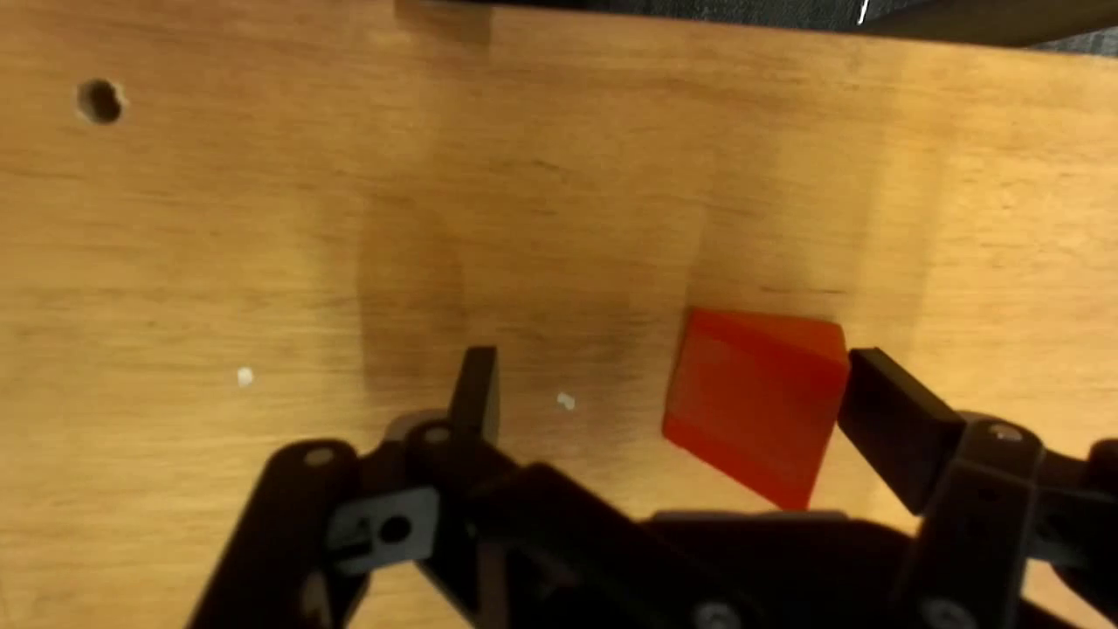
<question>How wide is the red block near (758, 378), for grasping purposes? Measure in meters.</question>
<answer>0.044 meters.</answer>
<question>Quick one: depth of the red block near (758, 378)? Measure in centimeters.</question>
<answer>16.2 centimeters.</answer>
